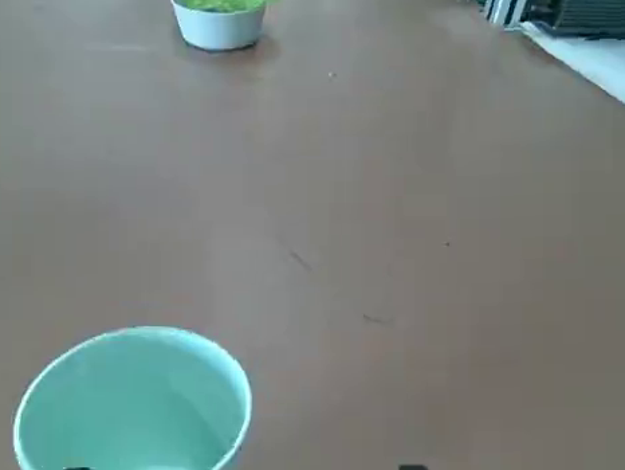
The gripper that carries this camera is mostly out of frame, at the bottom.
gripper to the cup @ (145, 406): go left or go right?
left

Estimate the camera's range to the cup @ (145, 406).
around 217 mm

